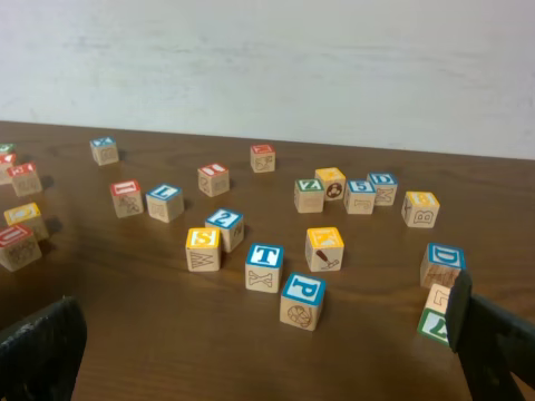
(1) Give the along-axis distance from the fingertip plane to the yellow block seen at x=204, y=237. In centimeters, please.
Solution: 22.6 cm
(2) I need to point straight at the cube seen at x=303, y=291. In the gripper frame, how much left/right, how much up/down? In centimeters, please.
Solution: right 3.0 cm, down 11.3 cm
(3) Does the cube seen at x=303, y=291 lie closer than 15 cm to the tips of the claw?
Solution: no
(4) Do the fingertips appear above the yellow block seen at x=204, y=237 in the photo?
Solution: no
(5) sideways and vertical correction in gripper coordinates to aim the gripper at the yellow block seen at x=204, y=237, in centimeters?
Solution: left 5.8 cm, down 10.5 cm
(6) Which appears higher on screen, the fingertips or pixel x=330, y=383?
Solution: the fingertips
